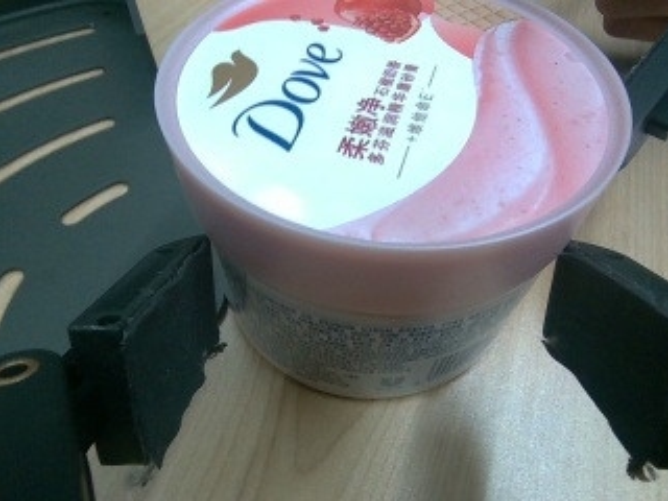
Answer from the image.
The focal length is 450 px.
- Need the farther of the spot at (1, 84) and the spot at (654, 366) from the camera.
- The spot at (1, 84)
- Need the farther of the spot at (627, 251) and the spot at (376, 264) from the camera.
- The spot at (627, 251)
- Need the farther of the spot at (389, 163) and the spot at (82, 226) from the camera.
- The spot at (82, 226)
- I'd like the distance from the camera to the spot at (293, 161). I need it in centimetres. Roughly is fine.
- Approximately 7 cm
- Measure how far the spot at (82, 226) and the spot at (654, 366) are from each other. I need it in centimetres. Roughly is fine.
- Approximately 16 cm
